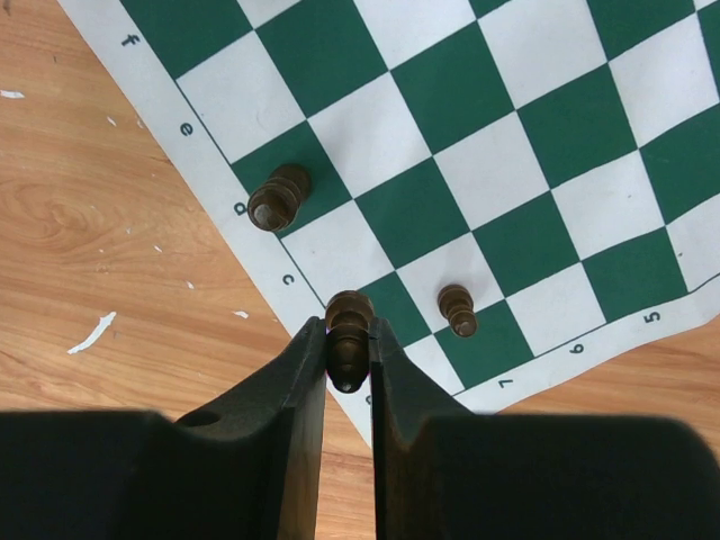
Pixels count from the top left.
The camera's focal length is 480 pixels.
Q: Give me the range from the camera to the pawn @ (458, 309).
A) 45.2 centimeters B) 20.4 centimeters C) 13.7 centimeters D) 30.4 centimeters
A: B) 20.4 centimeters
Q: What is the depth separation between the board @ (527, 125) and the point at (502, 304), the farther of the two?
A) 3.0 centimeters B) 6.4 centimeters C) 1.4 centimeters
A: A) 3.0 centimeters
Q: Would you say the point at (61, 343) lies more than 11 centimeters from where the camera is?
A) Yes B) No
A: A) Yes
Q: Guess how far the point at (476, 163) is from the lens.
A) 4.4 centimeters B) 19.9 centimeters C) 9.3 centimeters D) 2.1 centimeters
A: B) 19.9 centimeters
